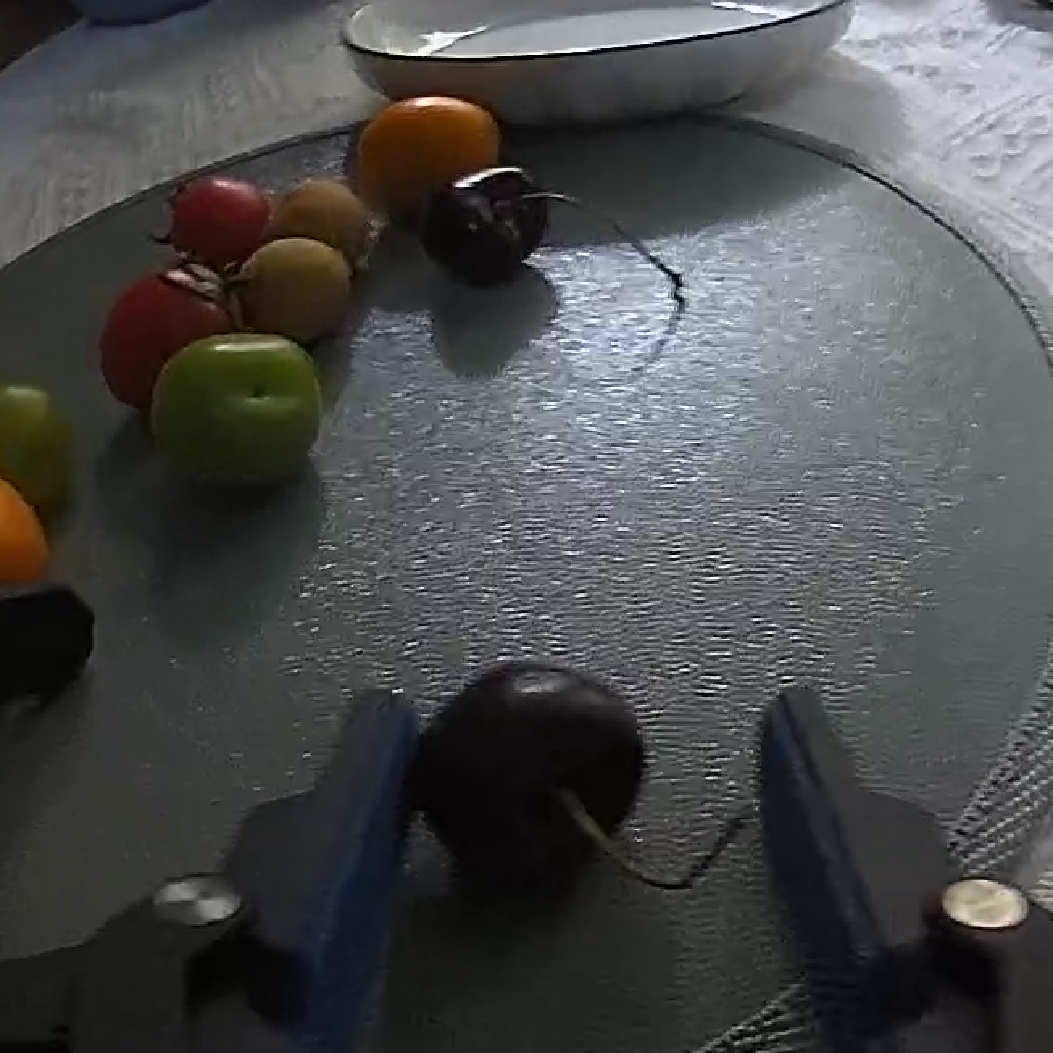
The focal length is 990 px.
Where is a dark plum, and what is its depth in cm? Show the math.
Pixel: (532, 768)
Edges: (434, 711), (579, 820)
Apparent size = √((579 − 434)² + (820 − 711)²) = 181 px
Actual size ≈ 2.2 cm
Depth = focal length × actual size / apparent size = 990 × 2.2 / 181 = 12.0 cm
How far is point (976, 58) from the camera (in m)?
0.314
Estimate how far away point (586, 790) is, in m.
0.113
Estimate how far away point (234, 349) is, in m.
0.174
